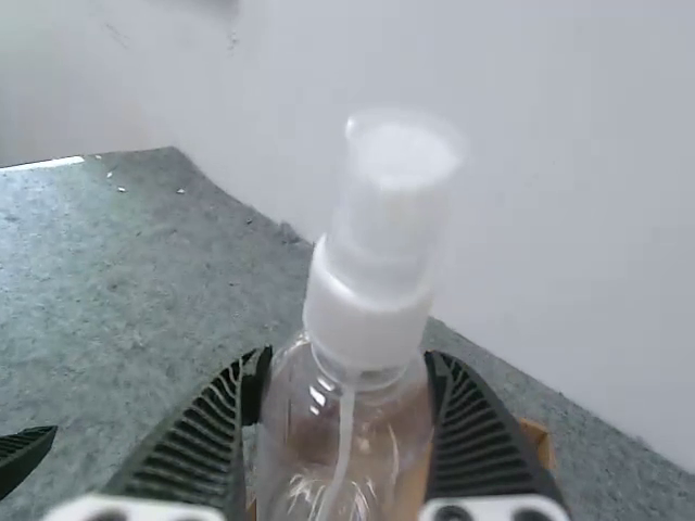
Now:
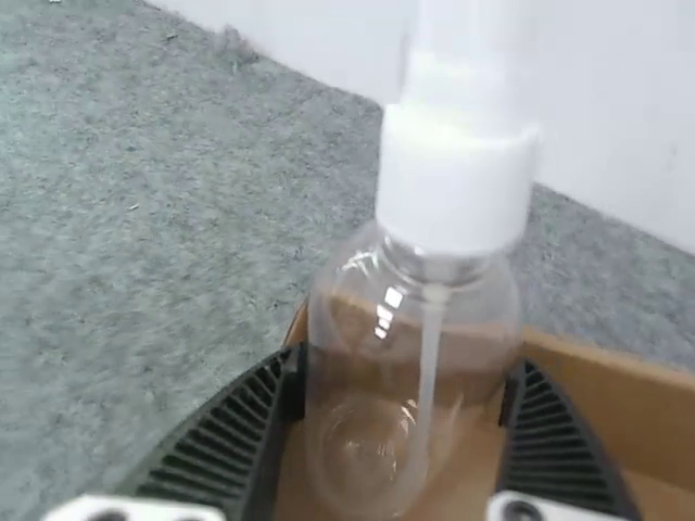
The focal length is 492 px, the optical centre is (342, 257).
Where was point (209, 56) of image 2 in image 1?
[270, 236]
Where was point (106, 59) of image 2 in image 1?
[214, 232]
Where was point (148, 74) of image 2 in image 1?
[237, 243]
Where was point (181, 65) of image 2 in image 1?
[255, 240]
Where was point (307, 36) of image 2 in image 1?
[327, 231]
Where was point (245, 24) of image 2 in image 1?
[292, 221]
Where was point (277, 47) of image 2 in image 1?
[308, 235]
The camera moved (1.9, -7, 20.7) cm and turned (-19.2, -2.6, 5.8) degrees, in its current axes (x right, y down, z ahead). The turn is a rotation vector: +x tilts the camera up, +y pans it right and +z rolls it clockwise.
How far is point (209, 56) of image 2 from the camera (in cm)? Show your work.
Same point in image 1: (270, 236)
Lens distortion: small
With the camera's turn undone = (270, 236) rotated by (19.2, 2.6, -5.8) degrees = (278, 70)
Disparity in x = 278 − 209 = 69 px
Pixels from centre = 278 − 342 = -64 px
Depth = (focal length × move right − pixels from centre × move ahead) / disparity = (492 × 1.9 − (-64) × 20.7) / 69 = (934.8 − (-1324.8)) / 69 = 2259.6 / 69 = 32.7 cm
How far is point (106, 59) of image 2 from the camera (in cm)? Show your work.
Same point in image 1: (214, 232)
Lens distortion: small
With the camera's turn undone = (214, 232) rotated by (19.2, 2.6, -5.8) degrees = (219, 72)
Disparity in x = 219 − 106 = 113 px
Pixels from centre = 219 − 342 = -123 px
Depth = (focal length × move right − pixels from centre × move ahead) / disparity = (492 × 1.9 − (-123) × 20.7) / 113 = (934.8 − (-2546.1)) / 113 = 3480.9 / 113 = 30.8 cm
